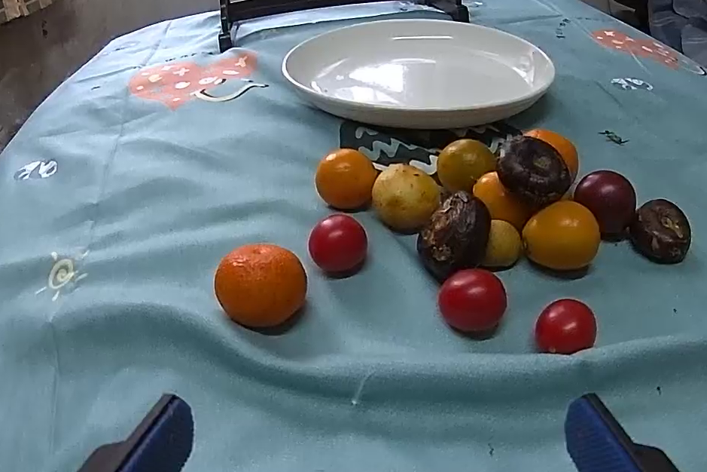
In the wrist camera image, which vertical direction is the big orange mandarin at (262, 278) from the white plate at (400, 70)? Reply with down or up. down
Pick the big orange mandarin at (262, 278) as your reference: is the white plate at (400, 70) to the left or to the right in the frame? right
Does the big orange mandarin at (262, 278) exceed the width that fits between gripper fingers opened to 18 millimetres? yes
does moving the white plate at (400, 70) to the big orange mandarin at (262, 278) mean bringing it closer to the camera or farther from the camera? closer
